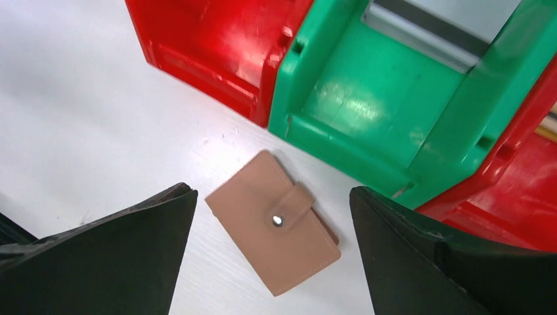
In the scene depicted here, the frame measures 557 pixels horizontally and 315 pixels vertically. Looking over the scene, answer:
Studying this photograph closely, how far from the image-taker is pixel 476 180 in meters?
0.14

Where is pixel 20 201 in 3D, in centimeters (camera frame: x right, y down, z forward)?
(-29.0, 5.2, 31.8)

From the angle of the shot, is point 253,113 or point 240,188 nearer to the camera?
point 253,113

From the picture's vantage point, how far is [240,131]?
0.834 feet

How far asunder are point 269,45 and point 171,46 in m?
0.08

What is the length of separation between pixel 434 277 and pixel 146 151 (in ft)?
0.88

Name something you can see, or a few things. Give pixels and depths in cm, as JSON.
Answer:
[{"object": "grey card", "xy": [446, 29], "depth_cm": 20.0}, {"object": "green bin", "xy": [368, 98], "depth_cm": 22.7}, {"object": "card holder", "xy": [275, 222], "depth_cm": 23.2}]

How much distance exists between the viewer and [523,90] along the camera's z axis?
0.14 meters

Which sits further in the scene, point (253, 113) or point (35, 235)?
point (35, 235)

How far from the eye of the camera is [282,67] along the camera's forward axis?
0.533ft

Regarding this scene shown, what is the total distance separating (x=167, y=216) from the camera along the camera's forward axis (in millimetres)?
111

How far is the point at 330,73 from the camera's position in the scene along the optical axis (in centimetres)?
23.3

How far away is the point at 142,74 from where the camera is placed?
0.891 feet

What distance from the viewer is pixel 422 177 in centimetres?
18.2

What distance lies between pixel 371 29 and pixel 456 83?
0.253 ft

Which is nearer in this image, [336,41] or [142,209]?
[142,209]

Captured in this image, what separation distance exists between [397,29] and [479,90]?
0.255 ft

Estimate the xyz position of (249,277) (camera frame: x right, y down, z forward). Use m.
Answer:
(-0.024, 0.112, 0.262)
